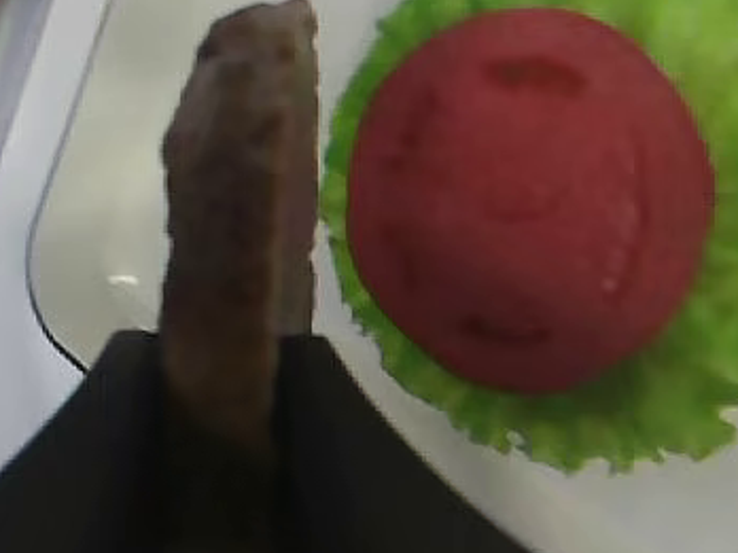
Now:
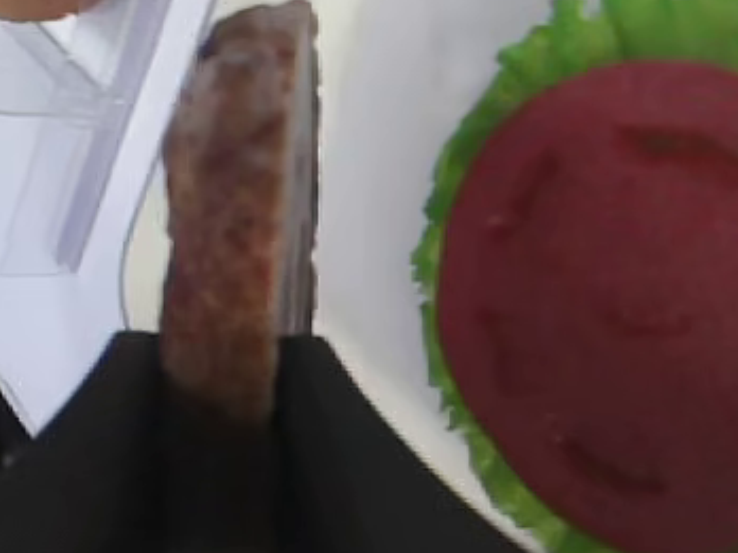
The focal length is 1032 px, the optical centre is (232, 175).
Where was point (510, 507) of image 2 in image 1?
[418, 388]
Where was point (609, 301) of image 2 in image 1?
[488, 200]
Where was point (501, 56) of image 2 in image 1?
[379, 25]
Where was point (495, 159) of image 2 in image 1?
[384, 104]
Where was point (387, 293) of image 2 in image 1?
hidden
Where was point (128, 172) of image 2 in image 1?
[9, 180]
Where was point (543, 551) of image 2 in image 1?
[444, 421]
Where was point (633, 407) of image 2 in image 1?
[513, 278]
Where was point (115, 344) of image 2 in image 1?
on the gripper
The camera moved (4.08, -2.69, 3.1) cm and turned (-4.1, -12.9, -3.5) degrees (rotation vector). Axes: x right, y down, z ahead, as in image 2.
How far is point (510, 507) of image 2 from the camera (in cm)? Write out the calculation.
In image 1: (418, 388)
Lens distortion: small
With the camera's turn undone = (418, 388) rotated by (4.1, 12.9, 3.5) degrees = (656, 342)
Parallax in y = 342 − 507 = -165 px
Pixels from centre = 342 − 175 = 167 px
Depth = (focal length × move down − pixels from centre × move ahead) ÷ parallax = (1032 × (-2.69) − 167 × 3.1) ÷ (-165) = (-2776.08 − 517.7) ÷ (-165) = -3293.78 ÷ (-165) = 20.0 cm
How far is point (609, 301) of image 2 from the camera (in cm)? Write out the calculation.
In image 1: (488, 200)
Lens distortion: small
With the camera's turn undone = (488, 200) rotated by (4.1, 12.9, 3.5) degrees = (754, 149)
Parallax in y = 149 − 301 = -152 px
Pixels from centre = 149 − 175 = -26 px
Depth = (focal length × move down − pixels from centre × move ahead) ÷ parallax = (1032 × (-2.69) − (-26) × 3.1) ÷ (-152) = (-2776.08 − (-80.6)) ÷ (-152) = -2695.48 ÷ (-152) = 17.7 cm
